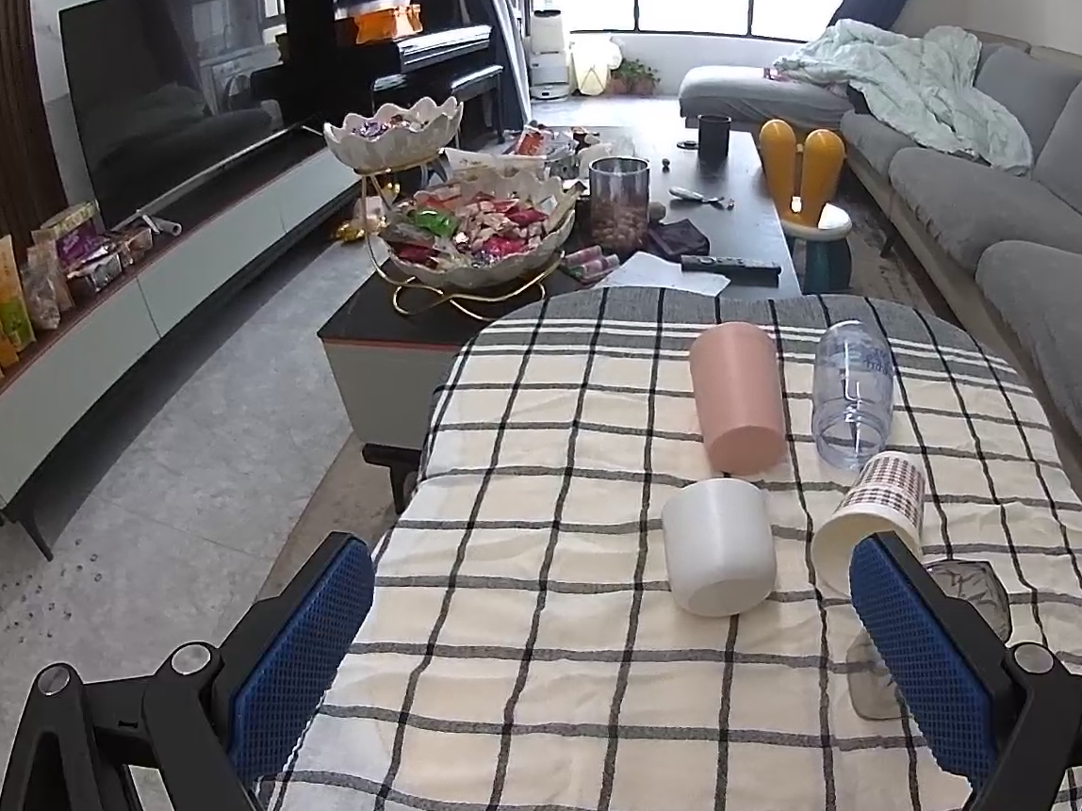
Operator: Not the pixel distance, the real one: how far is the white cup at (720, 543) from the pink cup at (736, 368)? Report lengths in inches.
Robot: Roughly 6.3 inches.
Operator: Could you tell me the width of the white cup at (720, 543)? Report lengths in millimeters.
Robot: It measures about 64 millimeters.
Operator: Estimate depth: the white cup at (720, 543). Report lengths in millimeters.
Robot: It's about 317 millimeters away.
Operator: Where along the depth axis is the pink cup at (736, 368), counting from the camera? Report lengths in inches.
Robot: It's about 17.2 inches away.
